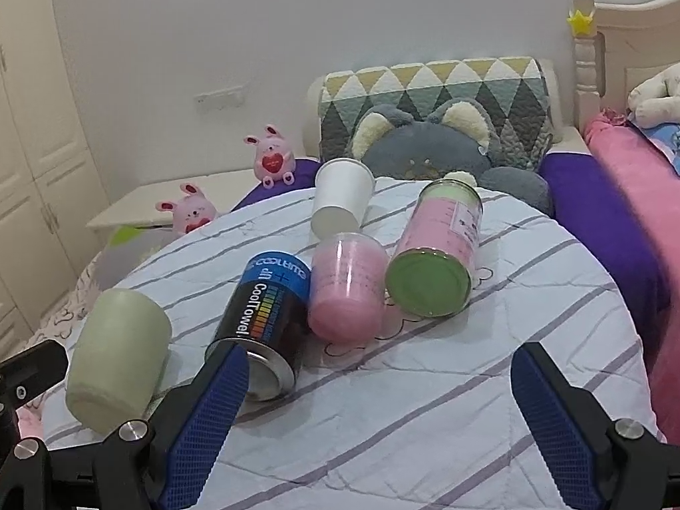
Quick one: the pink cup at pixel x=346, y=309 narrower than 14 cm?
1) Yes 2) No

1) Yes

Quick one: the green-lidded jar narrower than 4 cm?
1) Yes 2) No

2) No

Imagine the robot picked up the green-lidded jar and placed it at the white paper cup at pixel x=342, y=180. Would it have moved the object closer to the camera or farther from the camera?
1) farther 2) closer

1) farther

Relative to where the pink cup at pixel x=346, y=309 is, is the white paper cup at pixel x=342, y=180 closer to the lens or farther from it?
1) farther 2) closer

1) farther

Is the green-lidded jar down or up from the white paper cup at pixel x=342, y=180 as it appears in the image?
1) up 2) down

2) down

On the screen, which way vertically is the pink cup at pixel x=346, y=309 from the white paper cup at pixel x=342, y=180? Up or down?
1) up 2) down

2) down

